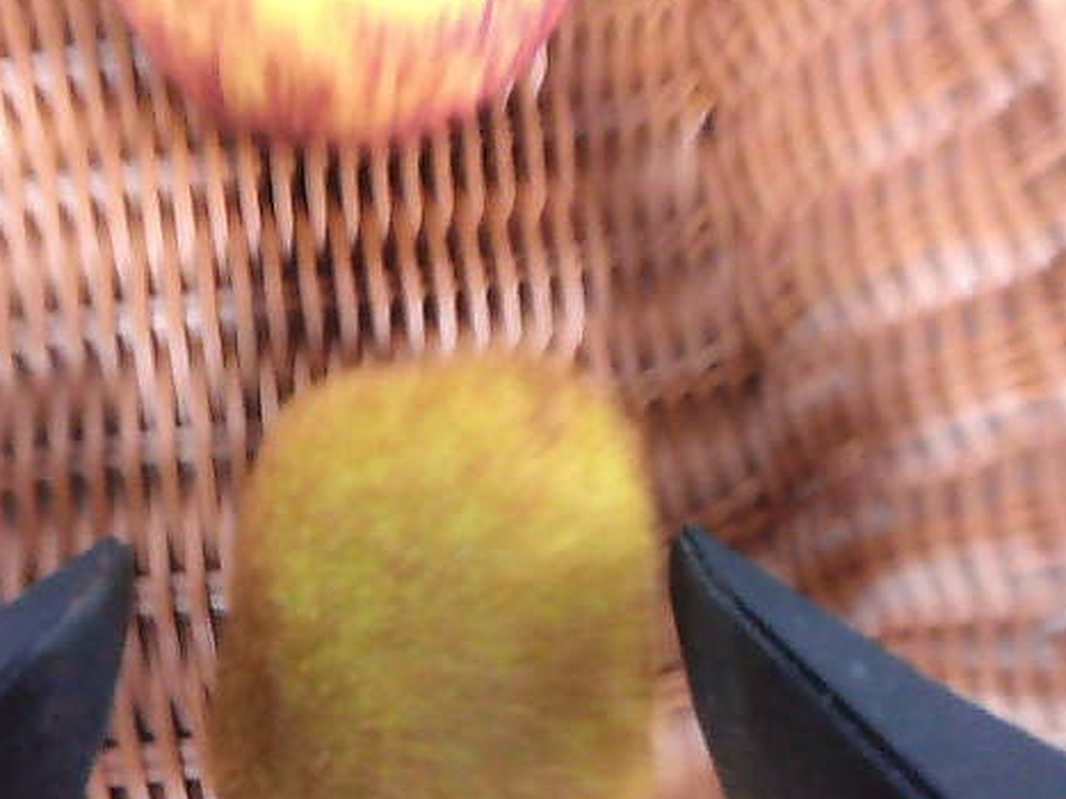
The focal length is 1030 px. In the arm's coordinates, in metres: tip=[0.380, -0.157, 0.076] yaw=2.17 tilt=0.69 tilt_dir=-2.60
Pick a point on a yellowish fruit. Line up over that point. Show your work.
Yellowish fruit: pixel (432, 610)
Spot straight below the gripper: (413, 563)
Error right in the picture ≈ 0.002 m
Error up in the picture ≈ -0.006 m
Picture right, in the arm's axes = (cos(yaw), sin(yaw)) = (cos(2.17), sin(2.17)) = (-0.564, 0.826)
Picture up, in the arm's axes = (-sin(yaw), cos(yaw)) = (-0.826, -0.564)
Move = error right × picture right + error up × picture up = 0.002 × (-0.564, 0.826) + (-0.006) × (-0.826, -0.564) = (0.004, 0.005) m
New position = tip + move = (0.380, -0.157) + (0.004, 0.005) = (0.384, -0.152) m
Distance to move = √(0.004² + 0.005²) = 0.006 m
Lined up to begin with (within 0.02 m)? 0.006 < 0.02, so yes
